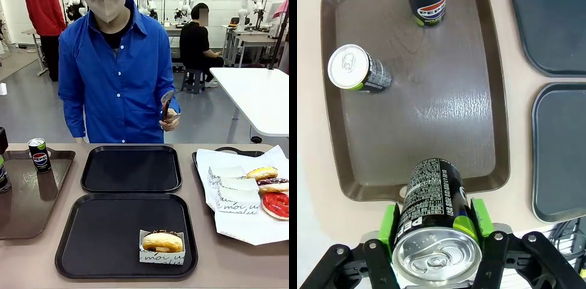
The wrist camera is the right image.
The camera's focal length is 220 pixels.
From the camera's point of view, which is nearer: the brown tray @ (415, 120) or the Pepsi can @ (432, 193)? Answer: The nearer one is the Pepsi can.
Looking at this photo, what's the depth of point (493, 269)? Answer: 82 millimetres, roughly.
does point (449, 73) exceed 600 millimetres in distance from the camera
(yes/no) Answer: no
